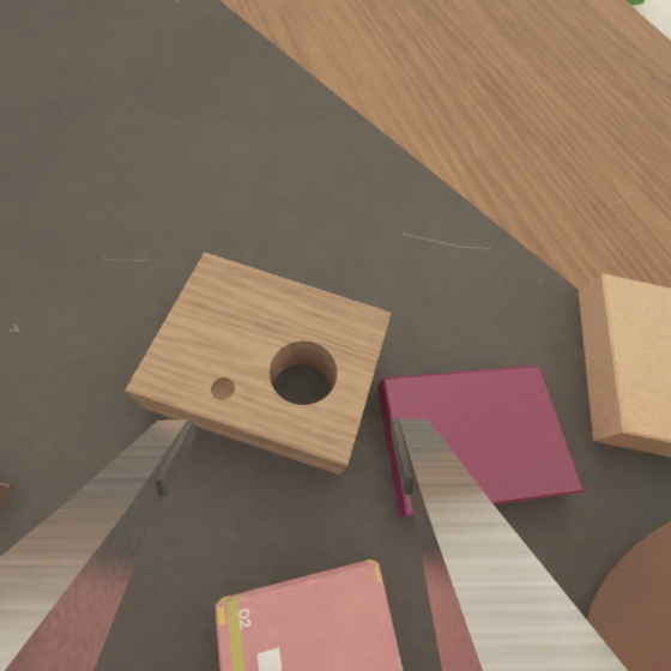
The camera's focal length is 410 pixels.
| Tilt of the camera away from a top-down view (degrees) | 26° |
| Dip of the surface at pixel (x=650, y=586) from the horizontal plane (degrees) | 90° |
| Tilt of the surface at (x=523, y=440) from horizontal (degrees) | 0° |
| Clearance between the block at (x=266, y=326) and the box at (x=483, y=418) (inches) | 0.2 inches |
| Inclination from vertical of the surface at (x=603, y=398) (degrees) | 0° |
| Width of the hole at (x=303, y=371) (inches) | 0.9 inches |
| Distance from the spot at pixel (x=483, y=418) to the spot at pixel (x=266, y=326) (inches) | 3.4 inches |
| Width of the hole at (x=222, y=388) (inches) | 0.3 inches |
